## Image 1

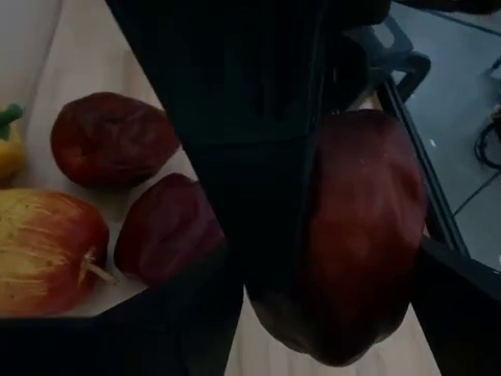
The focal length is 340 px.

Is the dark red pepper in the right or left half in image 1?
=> Left
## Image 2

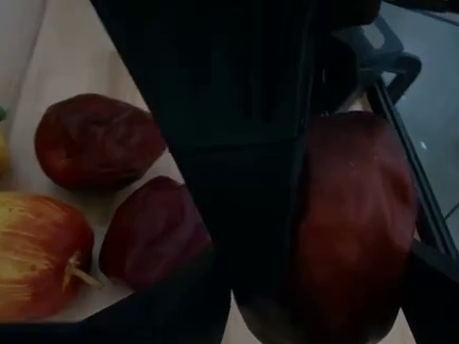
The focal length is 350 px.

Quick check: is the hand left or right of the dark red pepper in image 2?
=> Right
